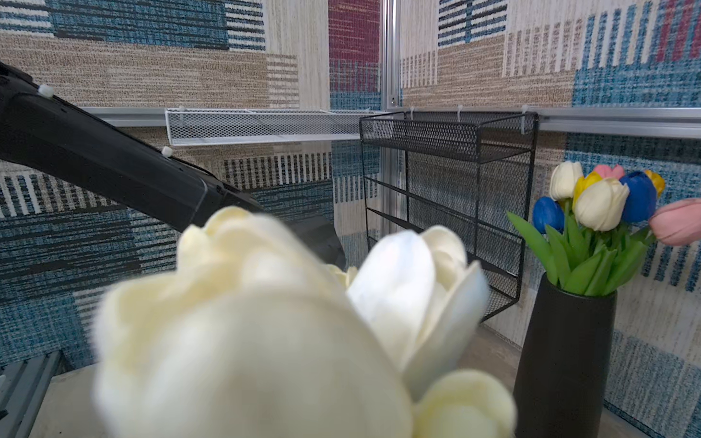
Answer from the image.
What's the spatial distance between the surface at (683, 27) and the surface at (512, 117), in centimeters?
Looks like 18.5 centimeters.
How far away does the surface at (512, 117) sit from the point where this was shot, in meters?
I'd estimate 0.451 meters.
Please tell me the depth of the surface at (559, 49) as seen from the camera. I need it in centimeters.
Estimated at 46.9 centimeters.
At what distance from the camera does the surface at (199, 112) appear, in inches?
The camera is 23.3 inches from the surface at (199, 112).
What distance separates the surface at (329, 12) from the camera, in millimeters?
Somewhere near 713 millimeters.
